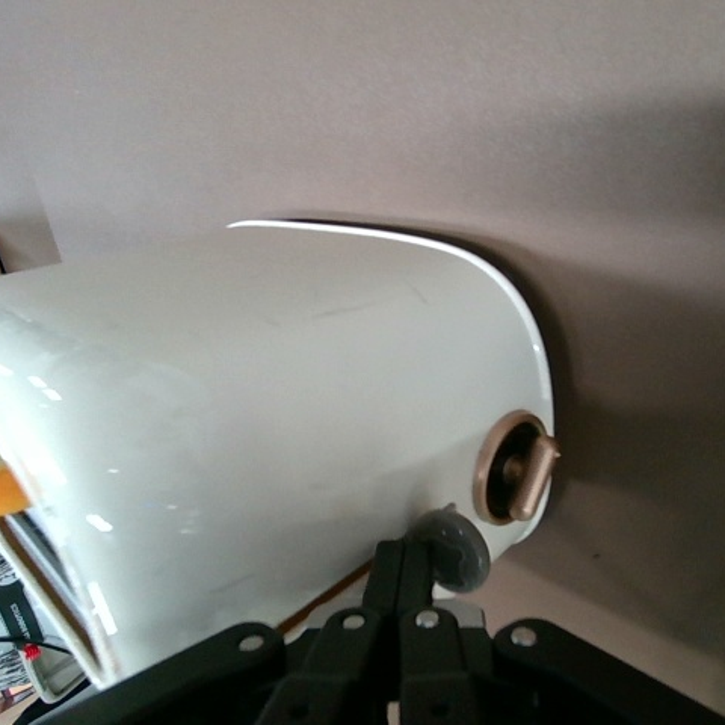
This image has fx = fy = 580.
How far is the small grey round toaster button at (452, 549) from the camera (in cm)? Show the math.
Real size ≈ 2.3 cm
Edges: (428, 512), (477, 586)
Size in pixels = √((477 - 428)² + (586 - 512)²) = 89 px
Distance from the camera = focal length × real size / size in pixels = 580 × 2.3 / 89 = 15.0 cm
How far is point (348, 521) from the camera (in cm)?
14.7
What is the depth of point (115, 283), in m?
0.186
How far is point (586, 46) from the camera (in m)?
0.178
